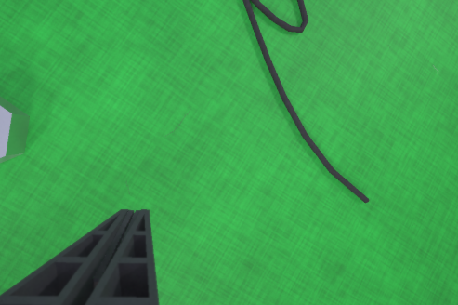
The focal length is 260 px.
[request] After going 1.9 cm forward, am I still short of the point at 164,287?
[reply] yes
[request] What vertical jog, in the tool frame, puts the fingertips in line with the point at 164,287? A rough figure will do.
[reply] It's 8 cm down.
